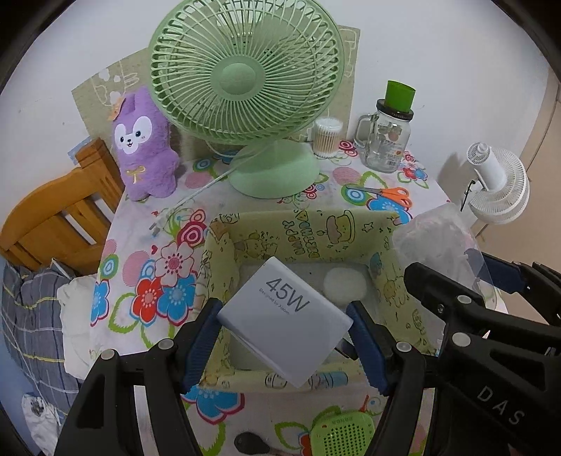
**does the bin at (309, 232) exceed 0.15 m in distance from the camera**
yes

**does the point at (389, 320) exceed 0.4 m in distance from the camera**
no

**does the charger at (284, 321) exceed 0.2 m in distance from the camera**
no

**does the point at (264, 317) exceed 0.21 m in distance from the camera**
no

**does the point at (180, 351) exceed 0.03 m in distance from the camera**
yes

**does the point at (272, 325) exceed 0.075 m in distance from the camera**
yes

